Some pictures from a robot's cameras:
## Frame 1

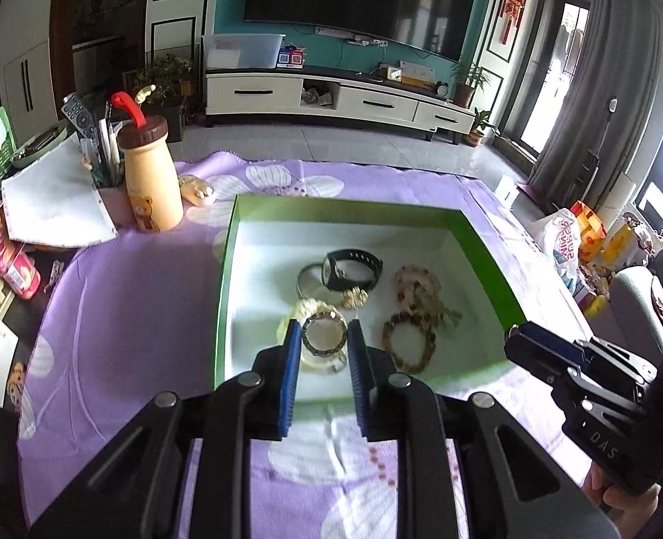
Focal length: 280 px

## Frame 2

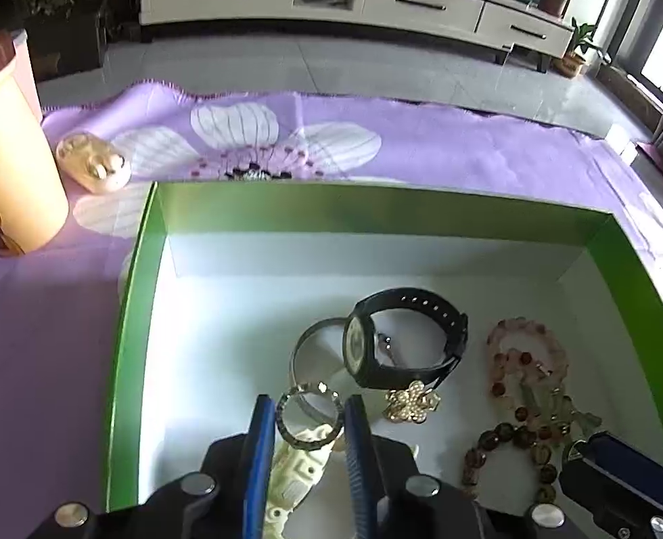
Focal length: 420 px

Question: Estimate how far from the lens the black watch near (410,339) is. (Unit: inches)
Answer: I'd say 9.0 inches.

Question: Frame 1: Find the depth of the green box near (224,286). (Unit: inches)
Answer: Somewhere near 7.9 inches.

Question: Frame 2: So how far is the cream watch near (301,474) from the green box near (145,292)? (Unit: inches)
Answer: approx 3.8 inches

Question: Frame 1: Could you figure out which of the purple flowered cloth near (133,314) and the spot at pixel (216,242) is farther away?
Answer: The spot at pixel (216,242) lies farther out.

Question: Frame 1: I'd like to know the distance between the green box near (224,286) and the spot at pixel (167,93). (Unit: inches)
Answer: It comes to 72.0 inches.

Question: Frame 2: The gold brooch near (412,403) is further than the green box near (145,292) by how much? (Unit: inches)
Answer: The gap is 1.2 inches.

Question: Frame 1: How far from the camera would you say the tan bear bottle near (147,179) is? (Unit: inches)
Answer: About 9.9 inches from the camera.

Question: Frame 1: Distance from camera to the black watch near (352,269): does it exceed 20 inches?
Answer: no

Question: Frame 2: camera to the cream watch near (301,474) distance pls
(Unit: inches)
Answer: Depth: 5.4 inches.

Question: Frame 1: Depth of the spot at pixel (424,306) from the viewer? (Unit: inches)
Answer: Looks like 11.8 inches.

